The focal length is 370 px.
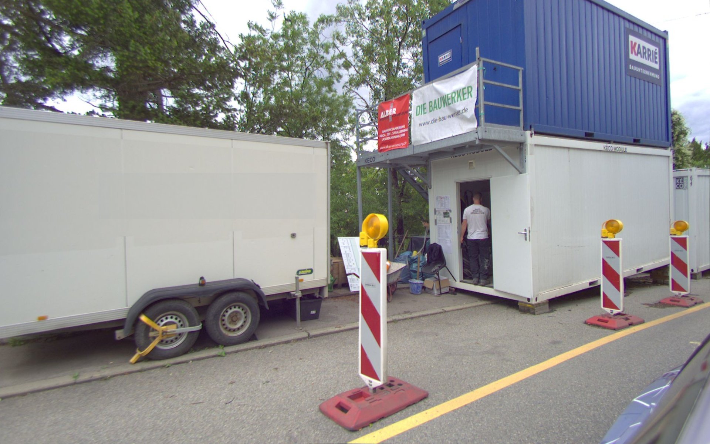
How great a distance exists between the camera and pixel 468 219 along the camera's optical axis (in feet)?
23.6

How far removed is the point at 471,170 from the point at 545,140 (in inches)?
54.4

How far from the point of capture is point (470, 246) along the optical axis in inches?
285

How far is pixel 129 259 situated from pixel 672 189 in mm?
11564

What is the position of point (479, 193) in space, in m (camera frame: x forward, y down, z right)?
(7.20, -0.46, 2.53)

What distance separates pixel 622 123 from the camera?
25.5ft

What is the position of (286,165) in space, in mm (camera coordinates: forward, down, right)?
(4949, -670, -868)

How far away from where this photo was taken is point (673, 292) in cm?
749

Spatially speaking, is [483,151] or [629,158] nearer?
[483,151]

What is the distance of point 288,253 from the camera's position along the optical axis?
505 centimetres

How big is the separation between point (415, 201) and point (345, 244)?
6.79 meters

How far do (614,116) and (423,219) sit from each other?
4392mm

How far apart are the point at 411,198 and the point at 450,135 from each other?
794 centimetres

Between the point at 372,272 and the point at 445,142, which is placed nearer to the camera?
the point at 445,142

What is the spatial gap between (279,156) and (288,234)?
3.36 ft

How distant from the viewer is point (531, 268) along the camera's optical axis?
19.9ft

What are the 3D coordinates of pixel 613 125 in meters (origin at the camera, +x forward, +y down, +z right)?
(7.44, -1.79, 5.33)

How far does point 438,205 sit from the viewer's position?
7.99 metres

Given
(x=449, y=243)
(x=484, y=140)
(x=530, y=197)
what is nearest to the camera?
(x=484, y=140)

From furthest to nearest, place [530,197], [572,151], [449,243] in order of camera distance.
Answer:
1. [449,243]
2. [572,151]
3. [530,197]

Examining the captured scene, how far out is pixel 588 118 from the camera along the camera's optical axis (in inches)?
279

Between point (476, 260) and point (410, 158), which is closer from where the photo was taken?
point (476, 260)

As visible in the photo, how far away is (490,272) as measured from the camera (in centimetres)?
712
